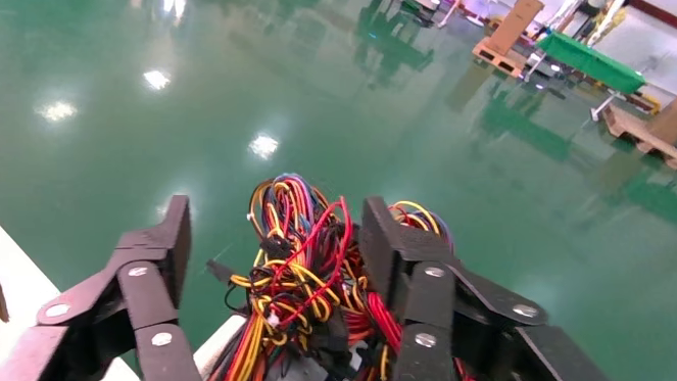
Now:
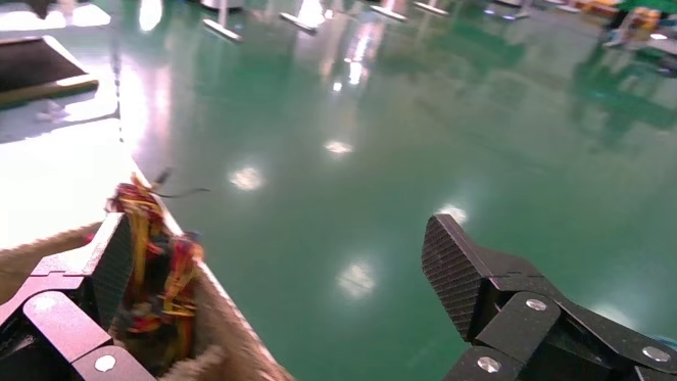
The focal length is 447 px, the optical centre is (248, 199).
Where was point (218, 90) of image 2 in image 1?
[8, 3]
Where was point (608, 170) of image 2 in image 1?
[379, 101]
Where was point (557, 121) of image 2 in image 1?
[345, 58]
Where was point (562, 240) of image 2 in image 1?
[341, 159]
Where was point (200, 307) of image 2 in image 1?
out of view
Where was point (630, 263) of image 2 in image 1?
[388, 176]
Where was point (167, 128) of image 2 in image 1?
out of view
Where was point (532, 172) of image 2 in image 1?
[323, 102]
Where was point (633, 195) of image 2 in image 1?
[395, 122]
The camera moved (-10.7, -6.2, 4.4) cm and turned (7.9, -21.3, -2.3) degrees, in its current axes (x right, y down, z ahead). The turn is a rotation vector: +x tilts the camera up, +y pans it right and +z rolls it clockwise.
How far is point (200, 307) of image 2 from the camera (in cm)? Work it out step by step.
In image 1: out of view, so can't triangulate
Estimated depth ≈ 44.3 cm
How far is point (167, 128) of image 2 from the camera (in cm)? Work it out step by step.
In image 1: out of view, so can't triangulate
Estimated depth ≈ 268.4 cm
